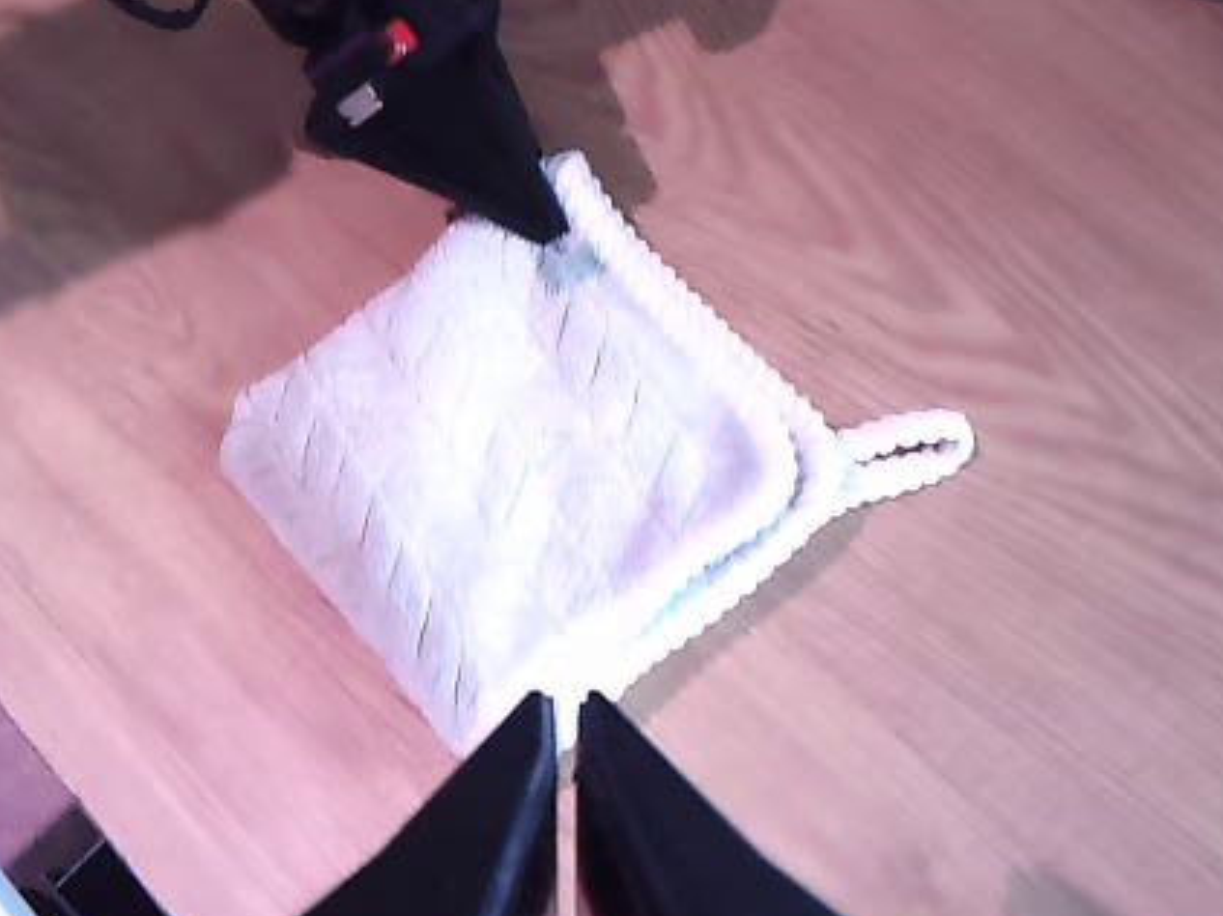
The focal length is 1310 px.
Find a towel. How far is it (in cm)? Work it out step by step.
Position in the image: (534, 471)
Endpoints: (435, 246), (727, 610)
Span in pixels = sqrt((727 - 435)^2 + (610 - 246)^2) = 467 px
Real span ≈ 14.2 cm
Distance = focal length * real span / span in pixels = 1310 * 14.2 / 467 = 39.8 cm
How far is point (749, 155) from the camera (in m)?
0.424
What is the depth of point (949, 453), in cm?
37.8
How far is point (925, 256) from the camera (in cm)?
40.4
